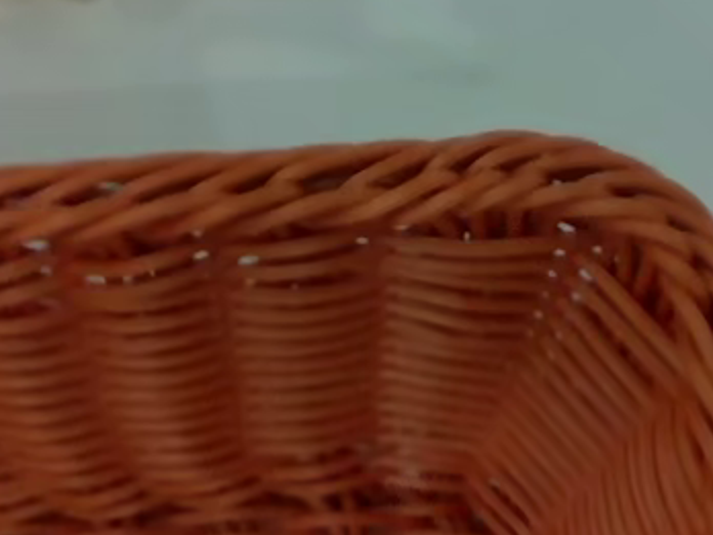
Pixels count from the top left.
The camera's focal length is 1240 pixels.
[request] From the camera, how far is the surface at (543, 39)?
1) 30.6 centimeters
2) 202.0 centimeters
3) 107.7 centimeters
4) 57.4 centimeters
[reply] 1
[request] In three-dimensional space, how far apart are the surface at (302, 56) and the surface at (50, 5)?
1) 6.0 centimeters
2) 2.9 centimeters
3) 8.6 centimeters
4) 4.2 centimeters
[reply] 1
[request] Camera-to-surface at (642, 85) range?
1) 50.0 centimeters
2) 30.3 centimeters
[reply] 2
